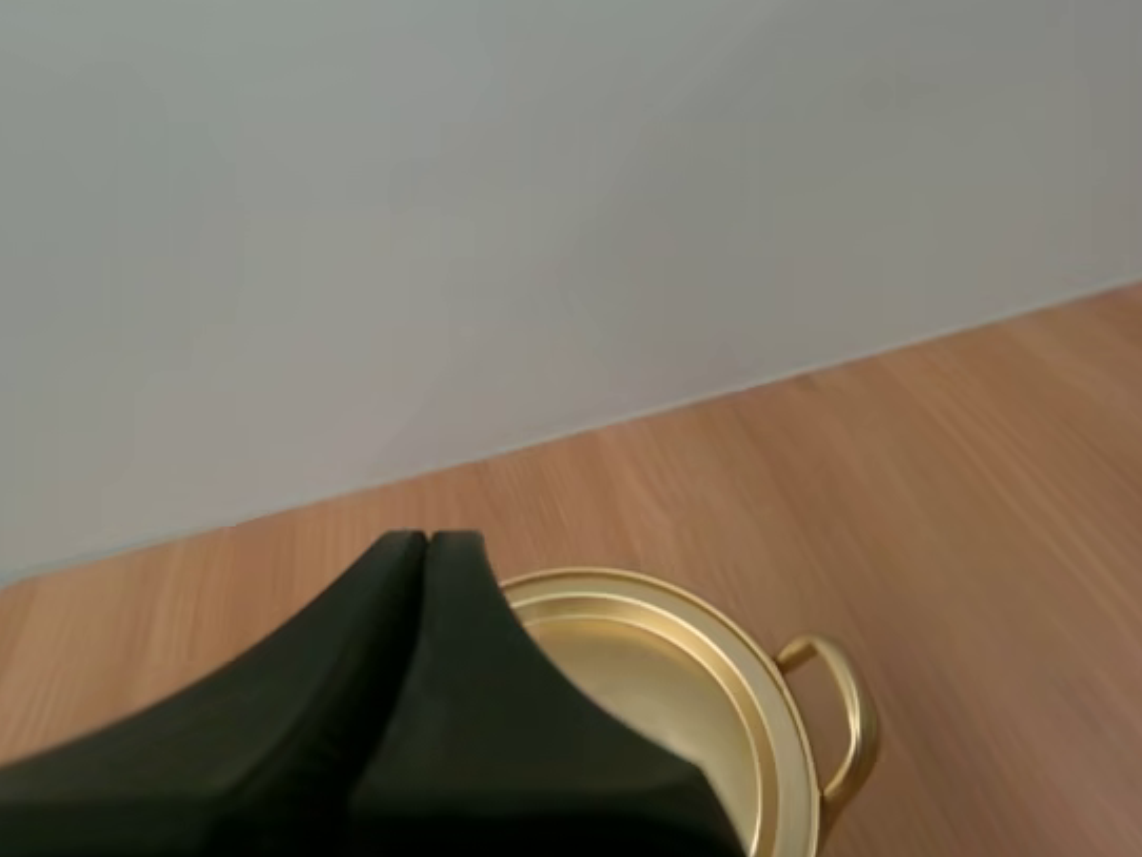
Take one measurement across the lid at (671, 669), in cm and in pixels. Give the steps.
Real span ≈ 12.9 cm
Opposite edges: (571, 570), (818, 815)
Span in the image = sqrt((818 - 571)^2 + (815 - 570)^2) = 348 px
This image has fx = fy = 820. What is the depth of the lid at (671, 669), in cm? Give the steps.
Distance = focal length * real span / span in the image = 820 * 12.9 / 348 = 30.4 cm
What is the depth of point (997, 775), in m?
0.313
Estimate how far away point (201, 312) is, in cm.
41.6
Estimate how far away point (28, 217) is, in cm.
37.0
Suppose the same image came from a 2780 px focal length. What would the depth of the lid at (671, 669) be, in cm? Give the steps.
Distance = focal length * real span / span in the image = 2780 * 12.9 / 348 = 103.1 cm
